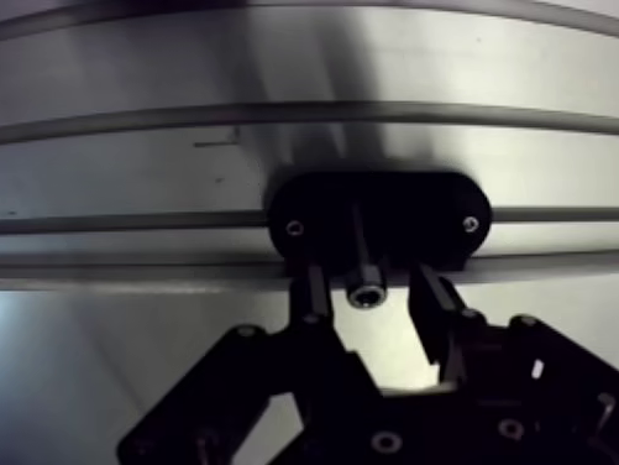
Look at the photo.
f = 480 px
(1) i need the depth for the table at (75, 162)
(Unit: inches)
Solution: 7.8 inches
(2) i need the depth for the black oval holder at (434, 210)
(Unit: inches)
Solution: 8.1 inches
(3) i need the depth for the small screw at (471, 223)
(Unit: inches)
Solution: 8.4 inches
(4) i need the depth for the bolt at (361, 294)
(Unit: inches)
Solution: 7.1 inches
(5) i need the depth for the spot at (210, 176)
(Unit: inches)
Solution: 8.1 inches
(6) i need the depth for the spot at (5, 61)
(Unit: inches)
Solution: 6.7 inches
